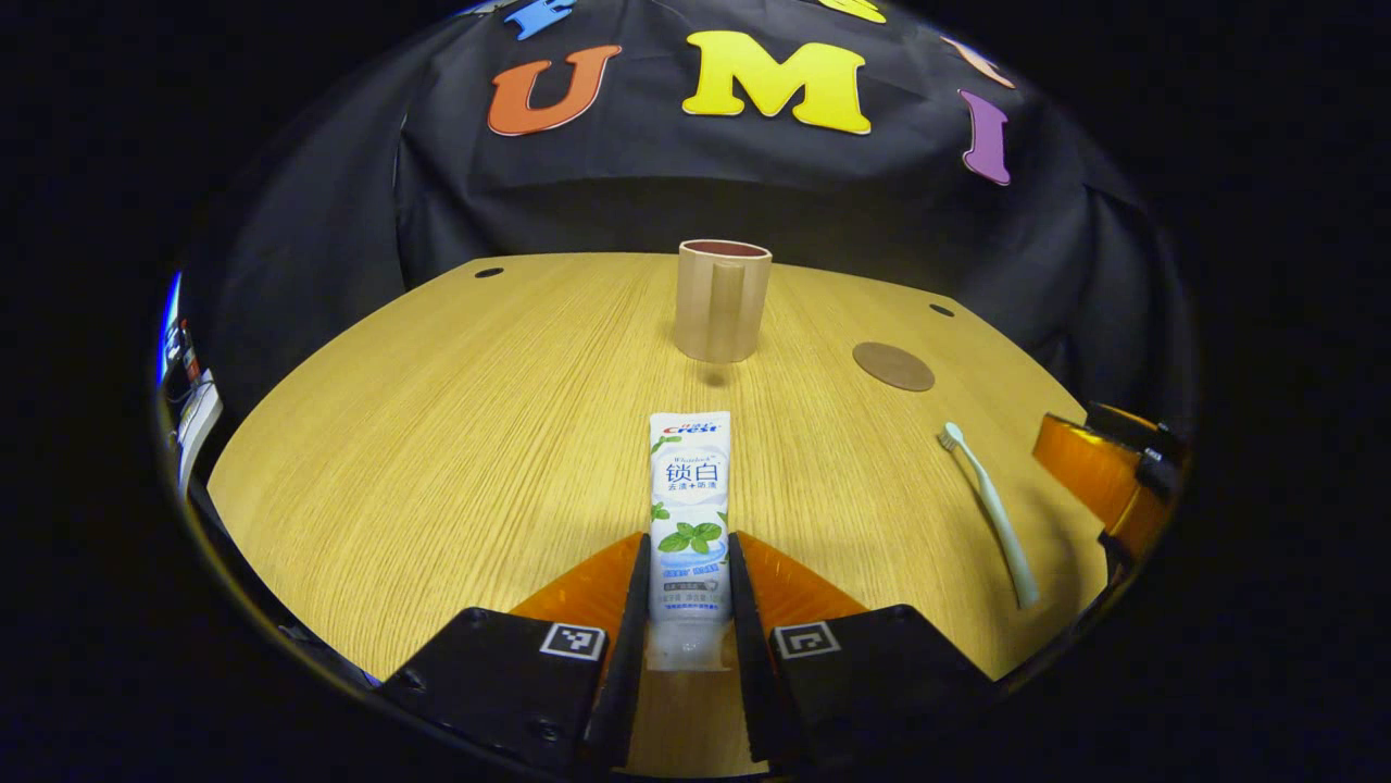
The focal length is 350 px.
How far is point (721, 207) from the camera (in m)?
0.501
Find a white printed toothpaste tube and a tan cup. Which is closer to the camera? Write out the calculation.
White printed toothpaste tube: at (688, 511), depth ≈ 12.9 cm
Tan cup: at (721, 299), depth ≈ 22.7 cm
Comparison: 12.9 < 22.7
Closer: white printed toothpaste tube
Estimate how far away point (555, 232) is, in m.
0.546
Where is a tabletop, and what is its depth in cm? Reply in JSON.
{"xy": [467, 435], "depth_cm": 18.1}
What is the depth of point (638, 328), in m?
0.307
